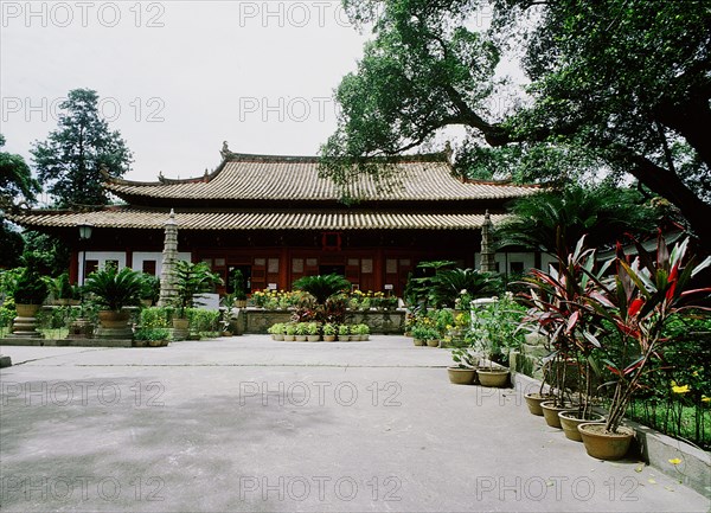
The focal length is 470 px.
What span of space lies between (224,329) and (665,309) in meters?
13.0

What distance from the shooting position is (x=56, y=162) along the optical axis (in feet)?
121

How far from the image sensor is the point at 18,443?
3490mm

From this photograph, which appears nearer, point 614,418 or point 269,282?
point 614,418

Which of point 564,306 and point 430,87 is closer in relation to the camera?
point 564,306

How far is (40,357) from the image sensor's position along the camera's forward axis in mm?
8117

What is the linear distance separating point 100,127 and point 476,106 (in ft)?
120

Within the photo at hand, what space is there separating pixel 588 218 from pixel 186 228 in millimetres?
14304

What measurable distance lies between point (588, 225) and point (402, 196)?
11941mm

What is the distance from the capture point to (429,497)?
104 inches

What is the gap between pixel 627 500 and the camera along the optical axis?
2625 mm

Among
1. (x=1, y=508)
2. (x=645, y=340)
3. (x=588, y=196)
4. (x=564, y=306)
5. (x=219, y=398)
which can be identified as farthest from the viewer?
(x=588, y=196)

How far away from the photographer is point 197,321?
44.0 feet

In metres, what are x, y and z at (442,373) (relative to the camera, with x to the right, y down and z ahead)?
(1.24, 1.67, 6.77)

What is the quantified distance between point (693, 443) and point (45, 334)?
44.4 ft

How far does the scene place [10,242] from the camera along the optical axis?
89.8 ft

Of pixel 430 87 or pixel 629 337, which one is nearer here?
pixel 629 337

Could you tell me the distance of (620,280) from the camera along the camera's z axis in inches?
131

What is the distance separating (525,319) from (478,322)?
2.33 metres

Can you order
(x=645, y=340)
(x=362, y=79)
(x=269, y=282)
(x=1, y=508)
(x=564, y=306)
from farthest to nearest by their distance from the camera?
(x=269, y=282), (x=362, y=79), (x=564, y=306), (x=645, y=340), (x=1, y=508)

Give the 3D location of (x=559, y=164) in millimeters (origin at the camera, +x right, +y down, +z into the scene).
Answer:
(3884, -1756, 9016)

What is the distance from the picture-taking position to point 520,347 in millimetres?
5797

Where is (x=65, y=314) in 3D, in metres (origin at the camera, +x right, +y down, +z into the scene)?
(-8.77, 1.76, 14.36)
